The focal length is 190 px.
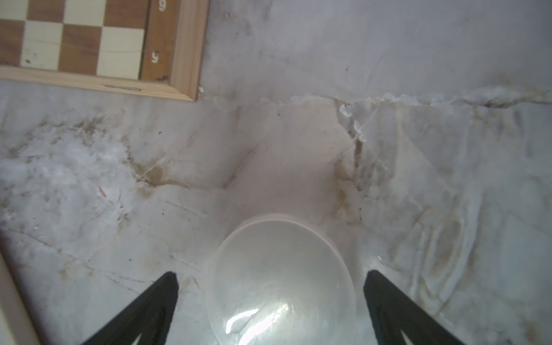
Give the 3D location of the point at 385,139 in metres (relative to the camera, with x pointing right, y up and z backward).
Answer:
(0.067, 0.018, -0.113)

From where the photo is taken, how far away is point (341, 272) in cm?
11.2

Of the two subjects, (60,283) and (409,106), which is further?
(60,283)

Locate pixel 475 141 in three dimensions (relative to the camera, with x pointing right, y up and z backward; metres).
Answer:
(0.113, 0.016, -0.108)

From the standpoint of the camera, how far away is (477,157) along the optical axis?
10.7 cm

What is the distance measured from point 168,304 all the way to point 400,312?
96 mm

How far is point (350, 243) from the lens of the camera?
0.115 meters

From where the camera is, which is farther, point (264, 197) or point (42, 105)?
point (42, 105)

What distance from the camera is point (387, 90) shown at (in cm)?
11.4

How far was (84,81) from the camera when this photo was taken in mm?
117

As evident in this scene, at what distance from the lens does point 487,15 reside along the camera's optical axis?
10.8 centimetres

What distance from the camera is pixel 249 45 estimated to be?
123 mm

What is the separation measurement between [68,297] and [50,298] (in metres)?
0.015

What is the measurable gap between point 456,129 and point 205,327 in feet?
0.620

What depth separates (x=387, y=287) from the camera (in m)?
0.080

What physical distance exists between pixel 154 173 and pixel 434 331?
15.6 centimetres

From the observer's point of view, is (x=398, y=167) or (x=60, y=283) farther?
(x=60, y=283)

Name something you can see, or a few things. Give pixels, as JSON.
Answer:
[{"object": "clear lid", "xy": [280, 287]}]
